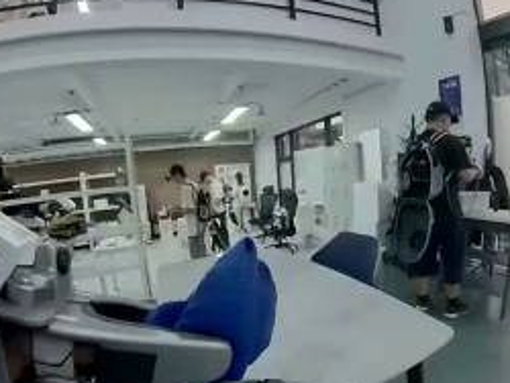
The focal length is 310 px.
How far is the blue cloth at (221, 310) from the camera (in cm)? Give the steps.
Real span ≈ 5.6 cm
Edge pixels: (199, 282), (258, 355)
Span in the image = √((258 − 199)² + (355 − 282)²) = 94 px
Distance from the camera = focal length × real span ÷ span in the image = 310 × 5.6 ÷ 94 = 18.5 cm
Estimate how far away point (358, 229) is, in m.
4.135
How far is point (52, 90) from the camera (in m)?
3.099
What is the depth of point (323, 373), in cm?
57.4
